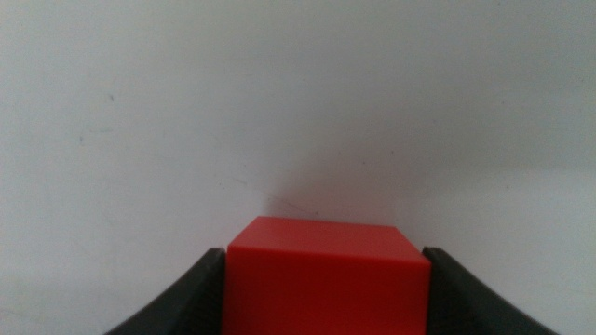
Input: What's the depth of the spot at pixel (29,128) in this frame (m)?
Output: 0.165 metres
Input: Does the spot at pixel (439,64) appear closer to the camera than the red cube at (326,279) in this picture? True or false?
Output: False
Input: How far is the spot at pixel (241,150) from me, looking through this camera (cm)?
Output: 15.6 centimetres
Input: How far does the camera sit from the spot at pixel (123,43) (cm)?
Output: 16.0 centimetres
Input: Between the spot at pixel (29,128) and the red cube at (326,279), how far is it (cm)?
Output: 13.2 centimetres
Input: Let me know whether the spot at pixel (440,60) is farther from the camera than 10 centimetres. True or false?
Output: True
